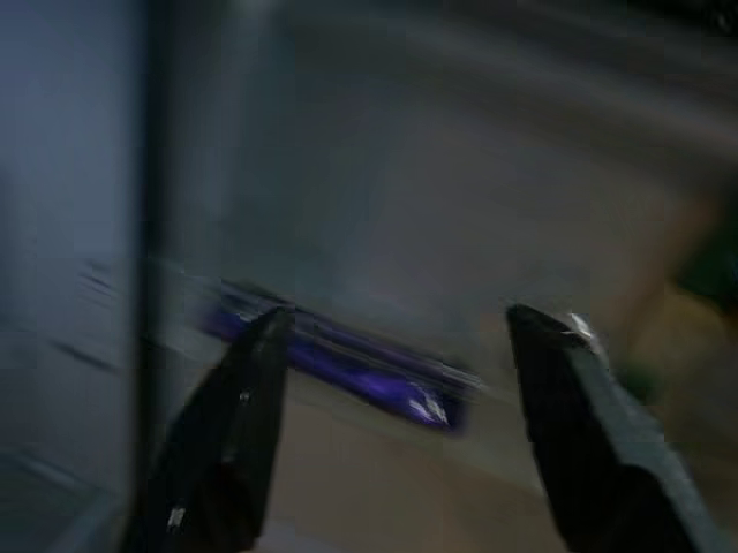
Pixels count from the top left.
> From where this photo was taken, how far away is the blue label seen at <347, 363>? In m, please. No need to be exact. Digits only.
0.24
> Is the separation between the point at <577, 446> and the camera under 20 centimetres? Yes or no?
Yes.
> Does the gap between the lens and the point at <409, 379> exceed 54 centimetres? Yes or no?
No.
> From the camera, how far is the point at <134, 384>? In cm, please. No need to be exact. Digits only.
39
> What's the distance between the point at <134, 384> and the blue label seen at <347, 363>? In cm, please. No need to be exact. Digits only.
24
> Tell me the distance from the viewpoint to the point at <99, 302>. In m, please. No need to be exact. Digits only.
0.36
